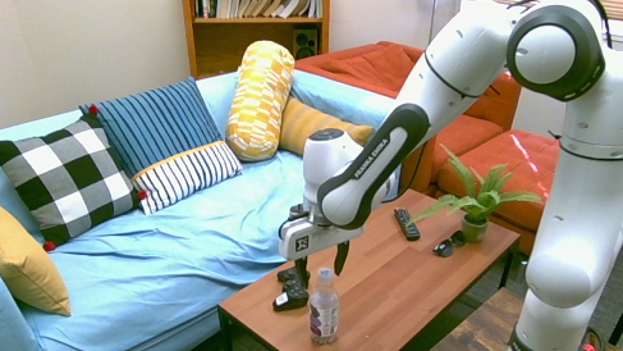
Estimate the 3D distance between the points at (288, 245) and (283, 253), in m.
0.027
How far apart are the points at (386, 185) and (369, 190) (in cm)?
10.6
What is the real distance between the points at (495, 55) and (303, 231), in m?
0.476
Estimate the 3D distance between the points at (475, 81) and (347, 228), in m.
0.311
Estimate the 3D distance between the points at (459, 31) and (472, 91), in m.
0.087
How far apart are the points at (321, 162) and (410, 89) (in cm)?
22.7
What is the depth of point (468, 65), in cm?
71.7
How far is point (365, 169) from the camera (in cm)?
82.0
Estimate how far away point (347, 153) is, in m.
0.932
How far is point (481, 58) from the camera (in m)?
0.708
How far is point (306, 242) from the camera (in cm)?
103.8
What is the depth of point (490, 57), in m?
0.707
